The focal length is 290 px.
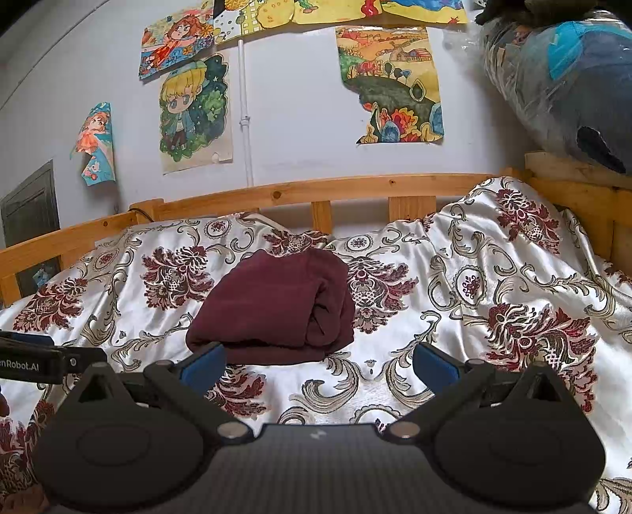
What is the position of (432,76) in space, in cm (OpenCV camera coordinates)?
(30.4, -53.4, 61.5)

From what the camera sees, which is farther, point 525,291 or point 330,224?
point 330,224

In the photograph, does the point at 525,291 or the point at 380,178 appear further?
the point at 380,178

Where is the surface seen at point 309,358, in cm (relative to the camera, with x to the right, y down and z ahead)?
(-1.3, 10.1, 34.8)

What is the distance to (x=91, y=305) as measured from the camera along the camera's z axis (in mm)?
393

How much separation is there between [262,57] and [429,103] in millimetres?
486

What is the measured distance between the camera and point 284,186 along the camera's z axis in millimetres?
707

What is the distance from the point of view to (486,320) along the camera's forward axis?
1.135 feet

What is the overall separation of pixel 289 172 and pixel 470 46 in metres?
0.623

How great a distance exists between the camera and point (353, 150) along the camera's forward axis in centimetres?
71.9

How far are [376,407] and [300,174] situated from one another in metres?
0.645

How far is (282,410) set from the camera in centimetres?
26.8

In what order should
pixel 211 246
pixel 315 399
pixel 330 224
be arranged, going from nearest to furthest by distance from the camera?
pixel 315 399
pixel 211 246
pixel 330 224

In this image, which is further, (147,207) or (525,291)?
(147,207)

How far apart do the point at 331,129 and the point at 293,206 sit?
233 mm

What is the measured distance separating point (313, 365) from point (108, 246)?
0.570 metres

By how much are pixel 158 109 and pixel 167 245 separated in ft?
1.756

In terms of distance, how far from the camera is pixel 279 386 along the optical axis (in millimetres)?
302

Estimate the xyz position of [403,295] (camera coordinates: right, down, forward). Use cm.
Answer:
(13.0, 3.1, 44.5)

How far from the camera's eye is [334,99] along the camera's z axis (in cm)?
68.0

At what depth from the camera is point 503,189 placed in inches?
19.43

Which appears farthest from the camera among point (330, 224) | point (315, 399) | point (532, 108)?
point (330, 224)

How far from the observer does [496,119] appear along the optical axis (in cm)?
61.9
